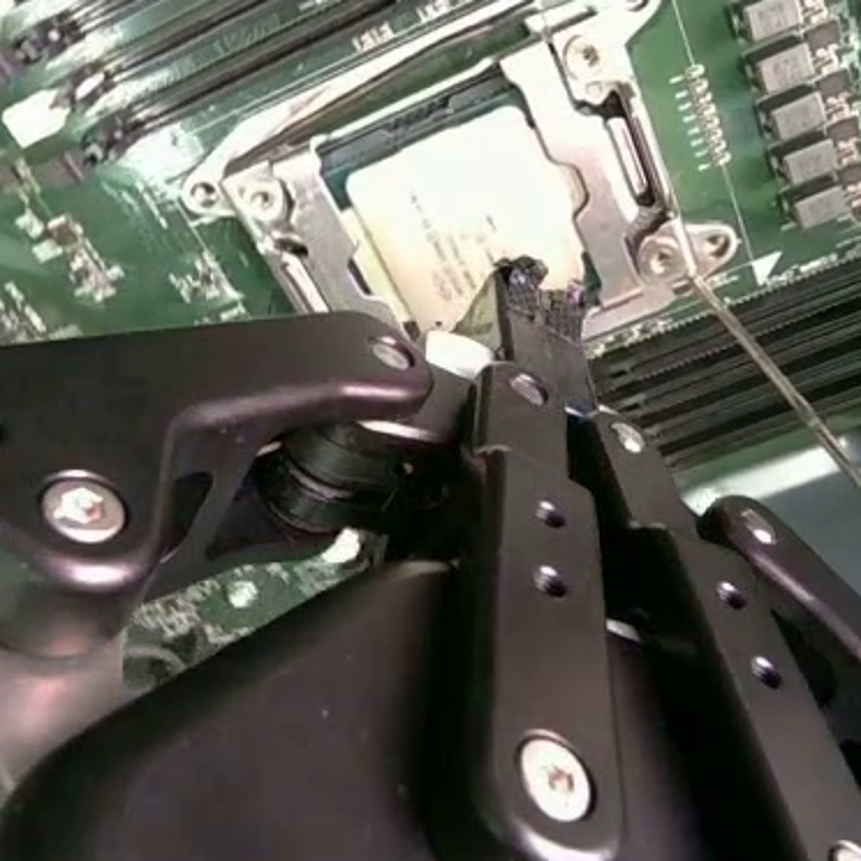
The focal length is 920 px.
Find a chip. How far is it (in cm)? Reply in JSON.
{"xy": [452, 216], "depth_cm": 18.6}
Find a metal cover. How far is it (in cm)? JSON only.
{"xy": [623, 146], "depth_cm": 18.2}
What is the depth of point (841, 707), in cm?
10.4
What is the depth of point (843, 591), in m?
0.114
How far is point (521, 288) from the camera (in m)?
0.158
